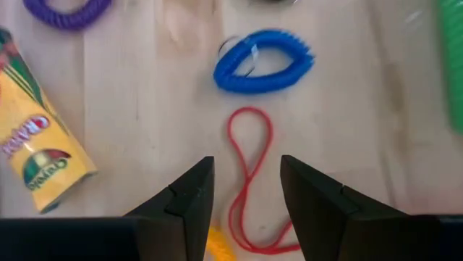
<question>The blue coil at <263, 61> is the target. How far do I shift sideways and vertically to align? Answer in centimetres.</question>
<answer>right 0.9 / up 4.3</answer>
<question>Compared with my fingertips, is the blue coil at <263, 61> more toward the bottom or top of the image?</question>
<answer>top</answer>
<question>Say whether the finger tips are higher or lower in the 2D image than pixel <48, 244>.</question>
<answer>higher</answer>
